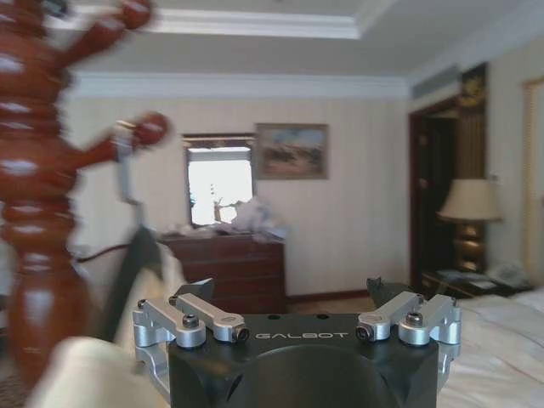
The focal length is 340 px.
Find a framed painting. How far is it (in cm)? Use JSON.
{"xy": [291, 150], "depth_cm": 366.3}
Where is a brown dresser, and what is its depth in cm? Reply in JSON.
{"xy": [244, 267], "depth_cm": 317.4}
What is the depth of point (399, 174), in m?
3.88
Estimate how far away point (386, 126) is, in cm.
382.3
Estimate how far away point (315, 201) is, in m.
3.75
